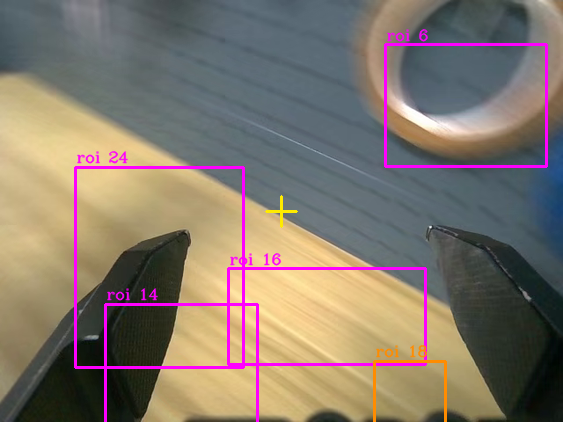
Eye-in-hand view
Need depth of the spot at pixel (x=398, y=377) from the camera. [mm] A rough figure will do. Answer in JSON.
{"result_mm": 247}
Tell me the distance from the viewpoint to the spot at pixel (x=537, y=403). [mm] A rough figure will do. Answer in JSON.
{"result_mm": 65}
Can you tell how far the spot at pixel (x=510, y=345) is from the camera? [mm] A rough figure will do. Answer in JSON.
{"result_mm": 68}
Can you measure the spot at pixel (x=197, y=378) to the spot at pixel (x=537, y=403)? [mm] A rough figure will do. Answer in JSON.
{"result_mm": 211}
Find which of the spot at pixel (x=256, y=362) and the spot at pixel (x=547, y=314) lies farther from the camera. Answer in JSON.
{"result": "spot at pixel (x=256, y=362)"}
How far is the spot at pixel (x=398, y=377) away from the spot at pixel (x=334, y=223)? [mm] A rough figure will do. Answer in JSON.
{"result_mm": 128}
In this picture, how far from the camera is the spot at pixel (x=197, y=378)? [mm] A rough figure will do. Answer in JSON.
{"result_mm": 232}
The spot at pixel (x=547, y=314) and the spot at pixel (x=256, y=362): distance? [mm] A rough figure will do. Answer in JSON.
{"result_mm": 214}
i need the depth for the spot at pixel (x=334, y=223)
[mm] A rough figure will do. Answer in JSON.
{"result_mm": 306}
